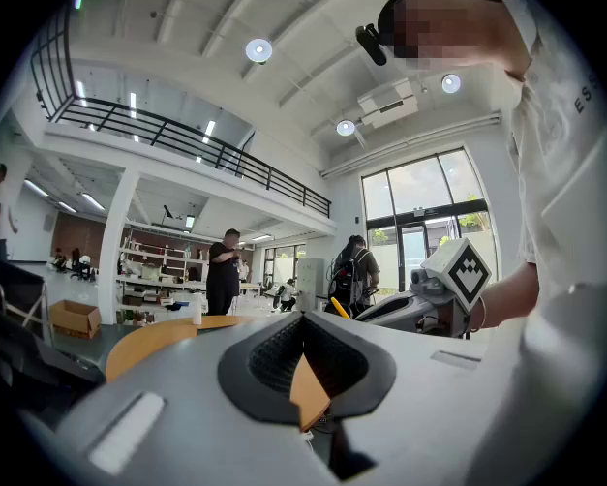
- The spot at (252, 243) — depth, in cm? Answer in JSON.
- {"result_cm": 636.6}
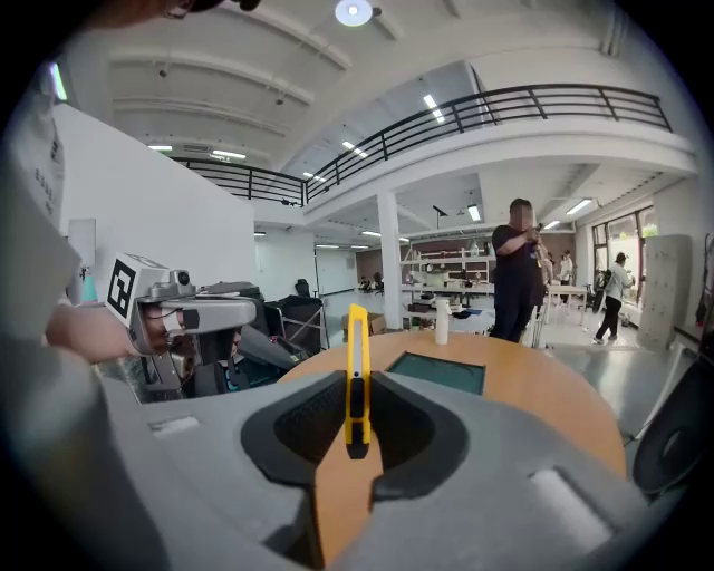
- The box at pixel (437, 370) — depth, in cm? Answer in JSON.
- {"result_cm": 39.6}
